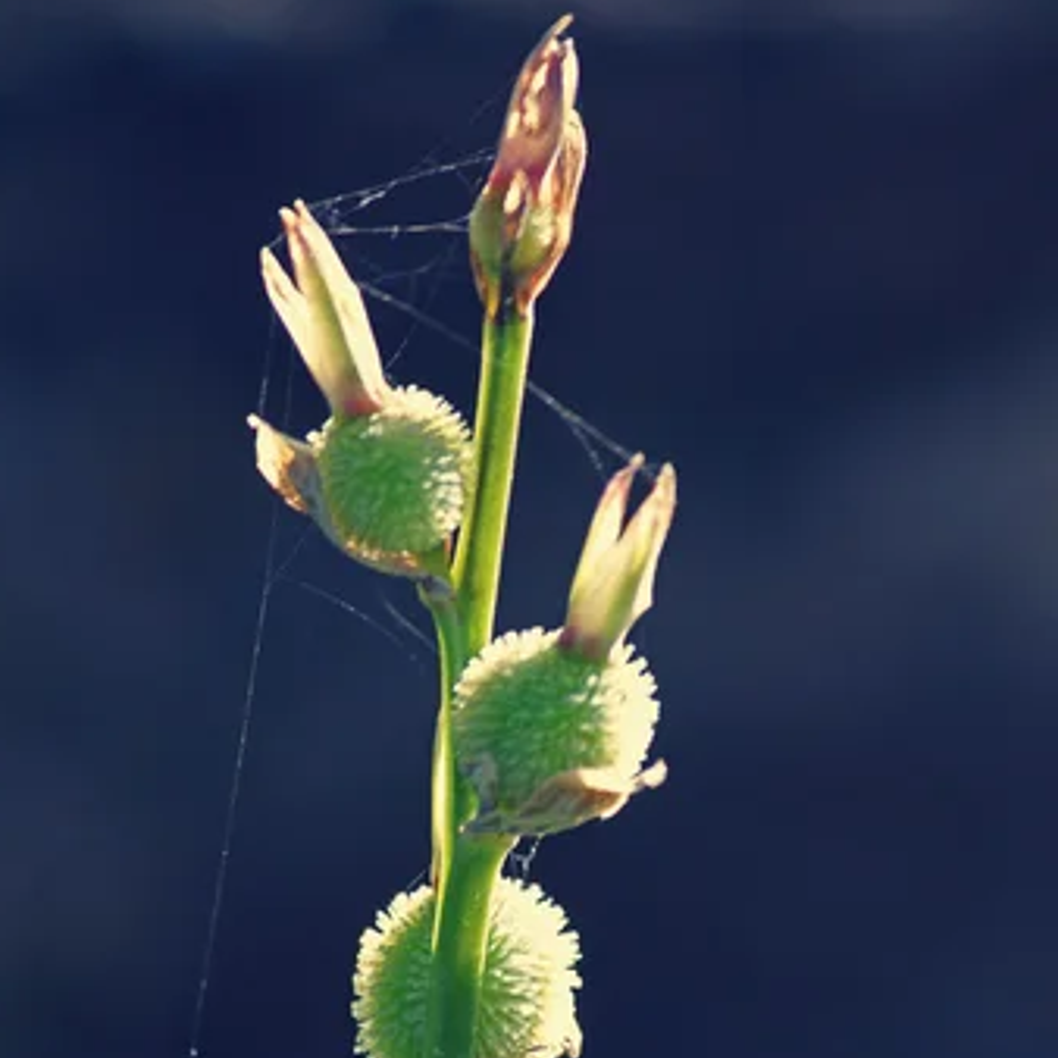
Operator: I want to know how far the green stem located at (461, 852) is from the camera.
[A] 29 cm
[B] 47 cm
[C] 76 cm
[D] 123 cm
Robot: A
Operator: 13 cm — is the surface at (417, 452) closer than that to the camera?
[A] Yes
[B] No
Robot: B
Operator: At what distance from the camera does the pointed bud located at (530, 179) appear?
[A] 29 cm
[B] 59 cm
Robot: A
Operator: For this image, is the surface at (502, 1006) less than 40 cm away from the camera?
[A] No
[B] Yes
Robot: B
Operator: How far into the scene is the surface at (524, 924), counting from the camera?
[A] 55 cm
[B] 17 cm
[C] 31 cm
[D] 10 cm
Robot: C
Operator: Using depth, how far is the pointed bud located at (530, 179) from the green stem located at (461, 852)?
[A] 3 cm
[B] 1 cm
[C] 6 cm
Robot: C
